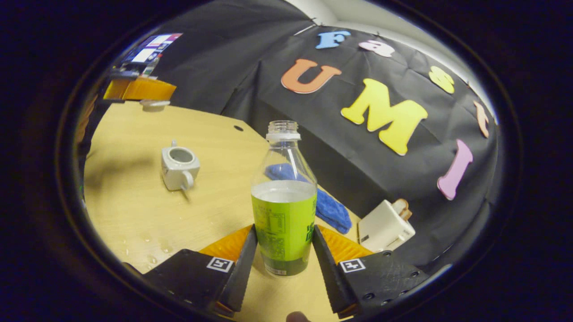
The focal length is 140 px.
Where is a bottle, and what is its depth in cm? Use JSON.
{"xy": [283, 182], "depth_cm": 10.5}
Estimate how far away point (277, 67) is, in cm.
78.0
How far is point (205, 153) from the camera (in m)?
0.376
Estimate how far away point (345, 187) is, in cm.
57.7
